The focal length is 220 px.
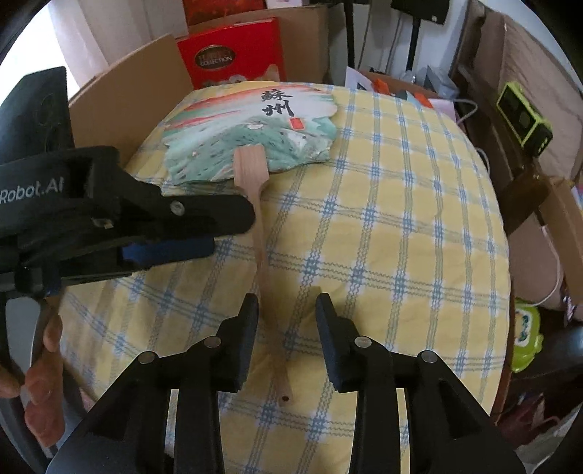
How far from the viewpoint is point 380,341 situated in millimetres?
113

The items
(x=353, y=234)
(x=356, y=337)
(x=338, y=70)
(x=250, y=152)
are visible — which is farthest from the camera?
(x=338, y=70)

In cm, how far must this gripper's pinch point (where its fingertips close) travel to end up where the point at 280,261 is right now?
2.7

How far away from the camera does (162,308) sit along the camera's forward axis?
0.13m

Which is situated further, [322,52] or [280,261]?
[322,52]

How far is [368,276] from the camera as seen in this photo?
131 millimetres

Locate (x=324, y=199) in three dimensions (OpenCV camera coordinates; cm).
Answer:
(2.8, -3.0, 15.8)

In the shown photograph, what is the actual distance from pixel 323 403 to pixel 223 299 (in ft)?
0.29

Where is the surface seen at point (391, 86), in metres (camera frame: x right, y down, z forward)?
(0.293, -0.431, 0.465)

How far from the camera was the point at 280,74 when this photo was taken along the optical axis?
457mm

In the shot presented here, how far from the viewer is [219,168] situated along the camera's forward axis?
166 millimetres

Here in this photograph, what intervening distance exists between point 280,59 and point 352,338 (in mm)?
614

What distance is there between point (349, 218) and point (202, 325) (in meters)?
0.12

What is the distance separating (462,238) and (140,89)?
0.37 metres

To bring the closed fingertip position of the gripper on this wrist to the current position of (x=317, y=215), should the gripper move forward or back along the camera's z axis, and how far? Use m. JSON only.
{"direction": "forward", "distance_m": 0.023}

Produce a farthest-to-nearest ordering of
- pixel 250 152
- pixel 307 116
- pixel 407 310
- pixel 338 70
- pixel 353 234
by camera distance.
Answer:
pixel 338 70, pixel 307 116, pixel 250 152, pixel 353 234, pixel 407 310

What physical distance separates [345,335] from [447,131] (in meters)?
0.26

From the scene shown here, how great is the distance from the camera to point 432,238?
0.14 m

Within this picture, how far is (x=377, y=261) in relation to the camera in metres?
0.13

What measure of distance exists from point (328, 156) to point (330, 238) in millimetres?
73

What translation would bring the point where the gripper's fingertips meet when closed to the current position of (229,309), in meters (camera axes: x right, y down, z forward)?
(-0.036, 0.005, 0.000)

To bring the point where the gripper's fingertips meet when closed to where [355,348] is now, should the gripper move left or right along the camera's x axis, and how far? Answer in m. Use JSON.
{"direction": "right", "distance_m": 0.025}

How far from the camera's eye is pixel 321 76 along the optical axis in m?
0.52

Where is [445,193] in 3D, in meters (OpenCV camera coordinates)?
(0.135, -0.040, 0.152)

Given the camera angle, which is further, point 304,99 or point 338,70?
point 338,70

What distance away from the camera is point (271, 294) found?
5.18 inches

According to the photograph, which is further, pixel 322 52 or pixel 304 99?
pixel 322 52
